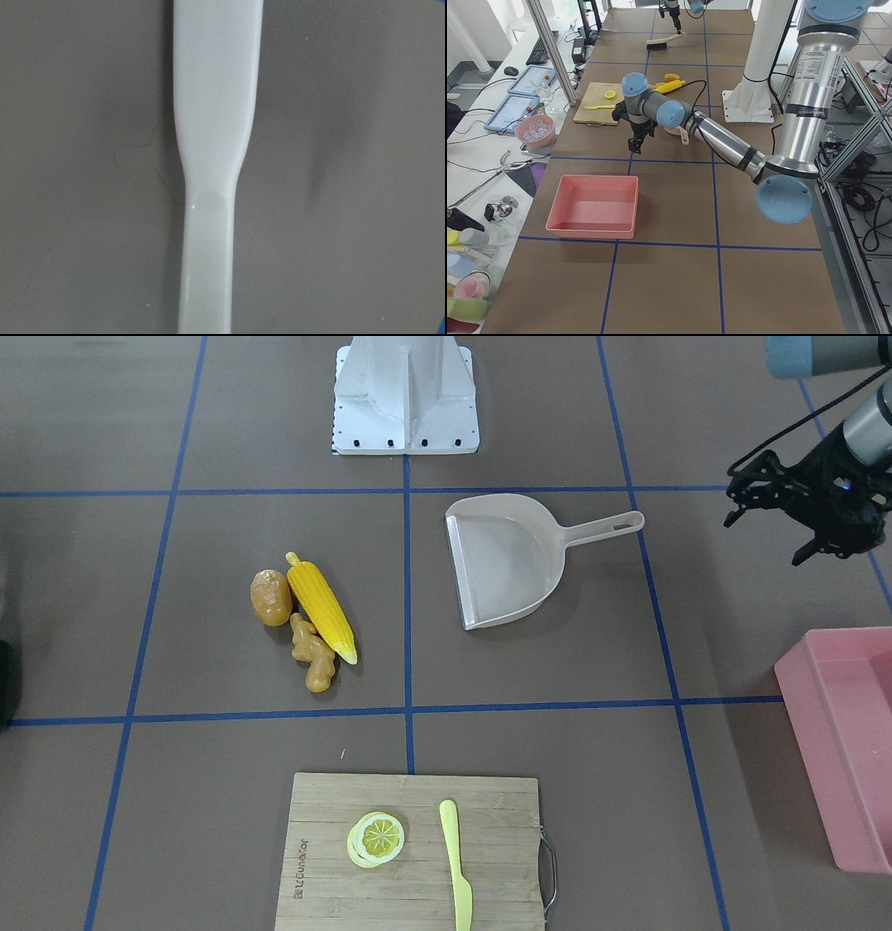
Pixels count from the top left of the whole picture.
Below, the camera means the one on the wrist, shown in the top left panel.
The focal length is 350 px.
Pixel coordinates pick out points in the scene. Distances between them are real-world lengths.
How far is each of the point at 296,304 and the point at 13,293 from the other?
191 millimetres

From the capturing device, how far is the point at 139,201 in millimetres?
226

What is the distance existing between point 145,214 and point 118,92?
0.079 metres

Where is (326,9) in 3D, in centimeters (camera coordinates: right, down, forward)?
(6.1, -9.3, 20.9)

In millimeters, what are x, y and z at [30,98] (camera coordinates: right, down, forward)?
(-115, -41, 210)

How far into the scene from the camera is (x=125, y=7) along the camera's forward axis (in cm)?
20.3

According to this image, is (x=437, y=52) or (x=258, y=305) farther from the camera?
(x=258, y=305)

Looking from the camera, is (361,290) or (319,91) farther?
(361,290)

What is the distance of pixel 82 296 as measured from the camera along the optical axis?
0.237m

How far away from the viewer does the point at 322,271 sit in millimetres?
242

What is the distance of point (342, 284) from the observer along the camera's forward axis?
24.5 cm

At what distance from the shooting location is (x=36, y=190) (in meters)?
0.221

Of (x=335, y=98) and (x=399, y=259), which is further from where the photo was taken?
(x=399, y=259)

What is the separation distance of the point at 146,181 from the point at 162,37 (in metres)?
0.088

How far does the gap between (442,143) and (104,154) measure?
0.214 m

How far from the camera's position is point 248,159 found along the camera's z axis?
0.735 ft

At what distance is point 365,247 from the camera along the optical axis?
0.241m
